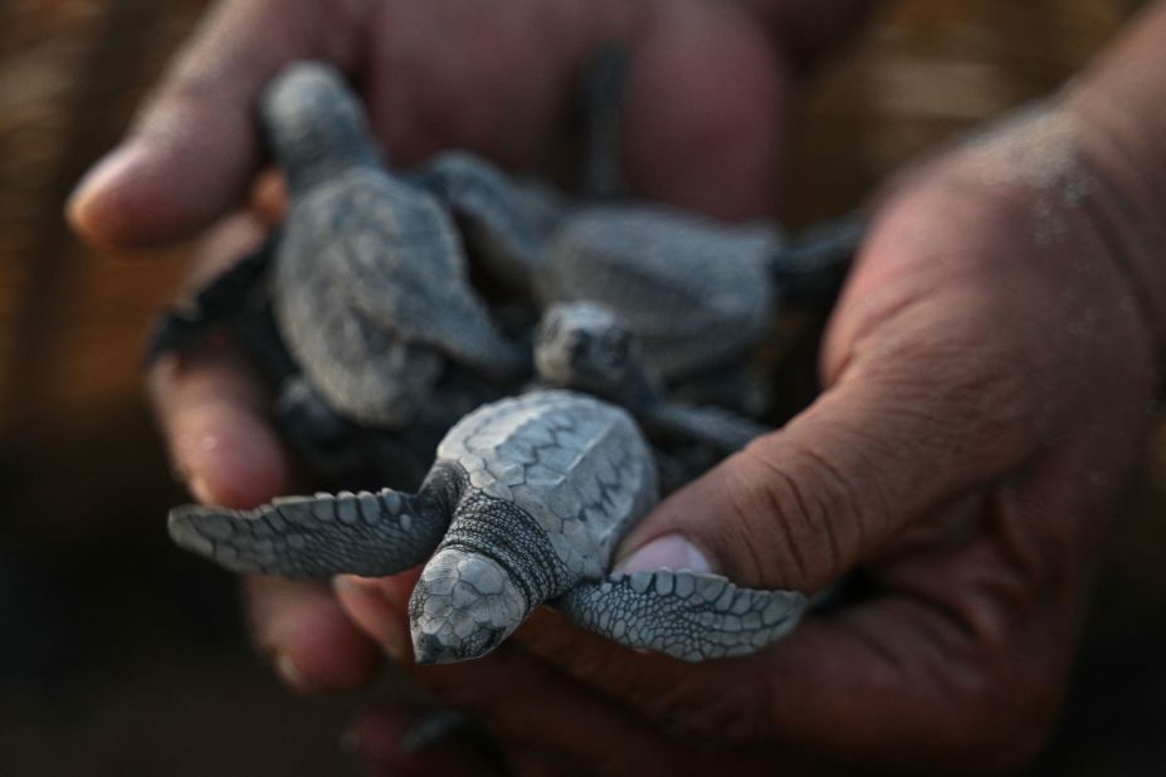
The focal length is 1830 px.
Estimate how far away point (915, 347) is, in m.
0.345
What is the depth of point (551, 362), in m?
0.348
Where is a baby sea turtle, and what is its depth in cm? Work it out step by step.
Position in the image: (507, 537)
Edges: (180, 507), (804, 597)
Size in the image = √((804 − 180)² + (597 − 507)²) = 630 px
Real size ≈ 10.3 cm
Depth = focal length × real size ÷ size in the image = 1830 × 10.3 ÷ 630 = 29.9 cm
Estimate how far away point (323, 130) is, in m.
0.399
